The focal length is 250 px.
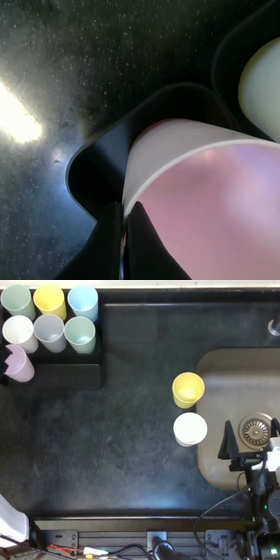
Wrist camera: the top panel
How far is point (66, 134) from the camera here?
0.187 m

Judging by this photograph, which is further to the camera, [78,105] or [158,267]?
[78,105]

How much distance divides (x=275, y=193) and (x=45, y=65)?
0.164 meters

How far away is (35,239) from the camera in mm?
205

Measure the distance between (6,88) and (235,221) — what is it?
17.6 cm

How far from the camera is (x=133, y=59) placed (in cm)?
18.0

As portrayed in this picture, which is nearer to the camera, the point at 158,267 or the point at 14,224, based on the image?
the point at 158,267

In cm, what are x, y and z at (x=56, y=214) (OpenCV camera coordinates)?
(-7.0, 6.2, 20.3)

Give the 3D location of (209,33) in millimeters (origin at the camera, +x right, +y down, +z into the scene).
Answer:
(49, -76, 184)

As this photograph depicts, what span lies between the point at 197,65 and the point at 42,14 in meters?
0.114

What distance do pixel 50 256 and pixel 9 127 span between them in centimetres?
11.9

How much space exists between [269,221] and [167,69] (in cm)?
11.7

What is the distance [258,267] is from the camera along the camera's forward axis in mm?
145

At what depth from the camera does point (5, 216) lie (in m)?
0.194

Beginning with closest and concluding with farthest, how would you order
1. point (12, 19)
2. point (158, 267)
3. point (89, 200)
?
point (158, 267) → point (12, 19) → point (89, 200)

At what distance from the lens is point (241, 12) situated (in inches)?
7.28

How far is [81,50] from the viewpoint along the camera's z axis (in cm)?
17.1

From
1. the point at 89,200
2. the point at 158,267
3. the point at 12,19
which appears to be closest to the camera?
the point at 158,267

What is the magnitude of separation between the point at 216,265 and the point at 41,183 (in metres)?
0.135

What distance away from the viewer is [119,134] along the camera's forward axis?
191 millimetres

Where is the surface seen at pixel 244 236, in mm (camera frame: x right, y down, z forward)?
(61, 58, 157)

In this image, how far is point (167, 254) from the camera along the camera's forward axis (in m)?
0.068
